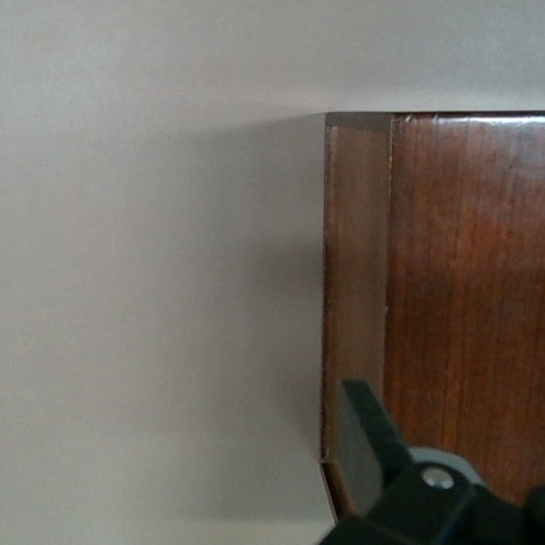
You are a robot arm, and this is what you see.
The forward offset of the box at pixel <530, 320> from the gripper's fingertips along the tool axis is 17 centimeters.
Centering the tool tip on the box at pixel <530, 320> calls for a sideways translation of 20 centimeters to the right.
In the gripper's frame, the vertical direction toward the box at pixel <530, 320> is down.
